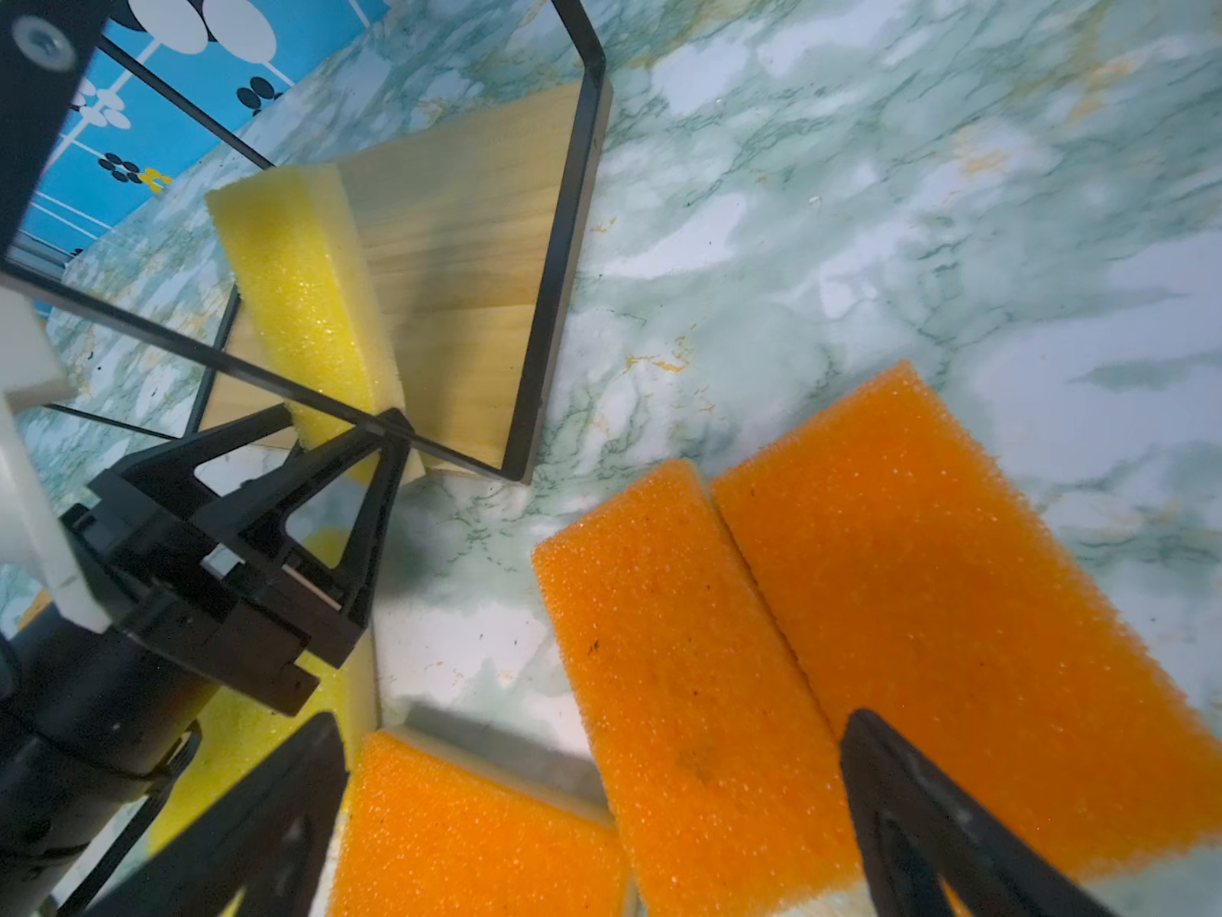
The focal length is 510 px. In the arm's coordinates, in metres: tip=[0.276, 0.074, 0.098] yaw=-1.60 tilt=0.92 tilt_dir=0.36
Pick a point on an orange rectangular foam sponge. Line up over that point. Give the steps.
Orange rectangular foam sponge: at (715, 753)
Where the gripper would land: (689, 704)
Offset right in the picture: about 0.006 m
Offset up in the picture: about -0.012 m
Picture right, in the arm's axes = (cos(yaw), sin(yaw)) = (cos(-1.60), sin(-1.60)) = (-0.029, -1.000)
Picture up, in the arm's axes = (-sin(yaw), cos(yaw)) = (1.000, -0.029)
Move = offset right * picture right + offset up * picture up = 0.006 * (-0.029, -1.000) + (-0.012) * (1.000, -0.029) = (-0.012, -0.006) m
Target = tip + move = (0.276, 0.074) + (-0.012, -0.006) = (0.264, 0.068) m
Distance to move = sqrt((-0.012)^2 + (-0.006)^2) = 0.013 m
Lined up before moving (within 0.02 m)? 0.013 < 0.02, so yes
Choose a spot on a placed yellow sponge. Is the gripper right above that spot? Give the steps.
Placed yellow sponge: at (282, 215)
Where the gripper would land: (689, 704)
Offset right in the picture: about -0.113 m
Offset up in the picture: about 0.151 m
Picture right, in the arm's axes = (cos(yaw), sin(yaw)) = (cos(-1.60), sin(-1.60)) = (-0.029, -1.000)
Picture up, in the arm's axes = (-sin(yaw), cos(yaw)) = (1.000, -0.029)
Move = offset right * picture right + offset up * picture up = -0.113 * (-0.029, -1.000) + 0.151 * (1.000, -0.029) = (0.154, 0.109) m
Target = tip + move = (0.276, 0.074) + (0.154, 0.109) = (0.430, 0.183) m
Distance to move = sqrt(0.154^2 + 0.109^2) = 0.189 m
Lined up (within 0.02 m)? 0.189 >= 0.02, so no
